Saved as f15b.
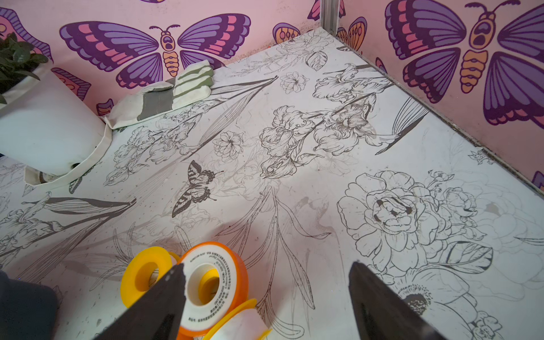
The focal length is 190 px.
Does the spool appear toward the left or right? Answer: Left.
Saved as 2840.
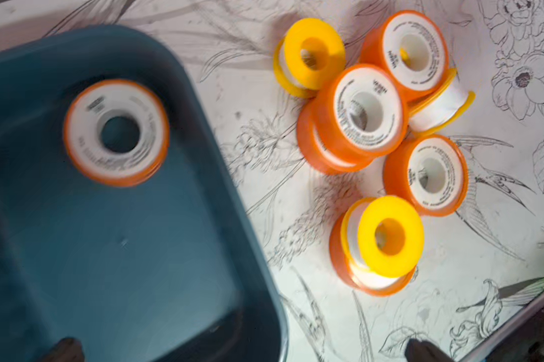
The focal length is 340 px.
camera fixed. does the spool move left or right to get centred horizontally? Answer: Right.
